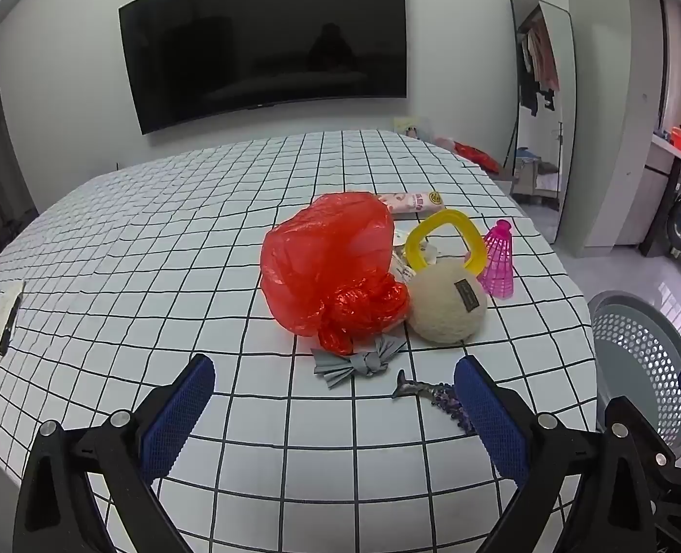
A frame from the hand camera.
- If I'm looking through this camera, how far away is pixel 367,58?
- I'd estimate 108.3 centimetres.
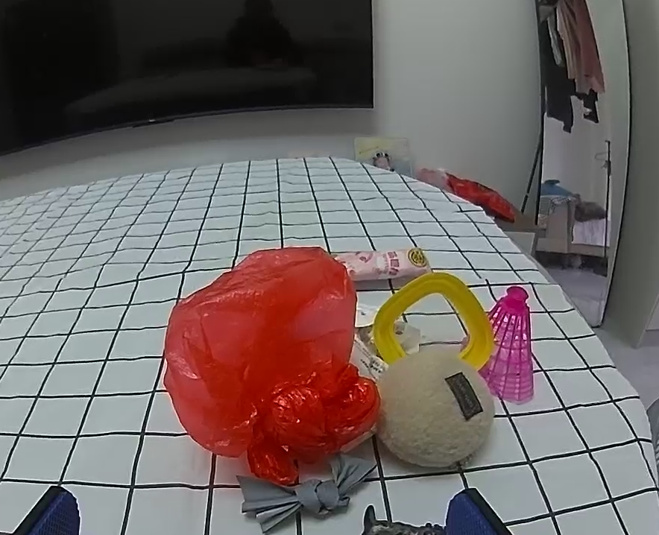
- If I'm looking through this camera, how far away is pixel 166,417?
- I'd estimate 26.0 centimetres.
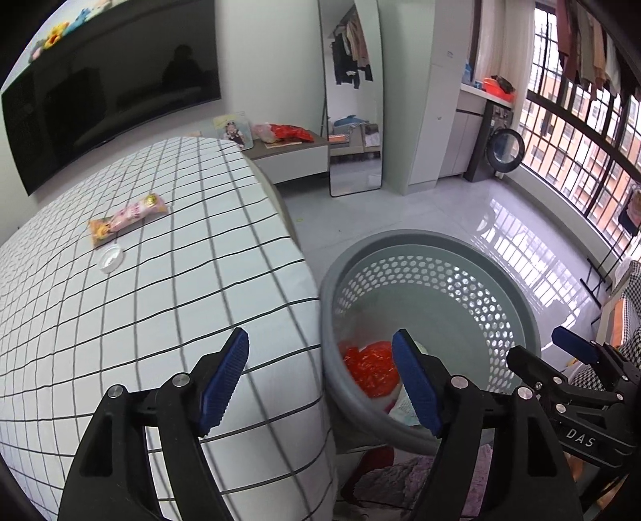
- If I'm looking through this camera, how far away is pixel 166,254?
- I'd estimate 22.6 centimetres.
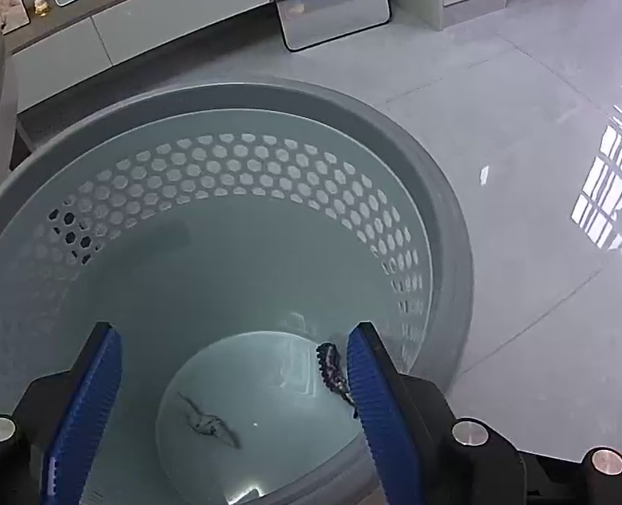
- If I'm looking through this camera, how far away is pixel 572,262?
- I'd estimate 97.9 centimetres.
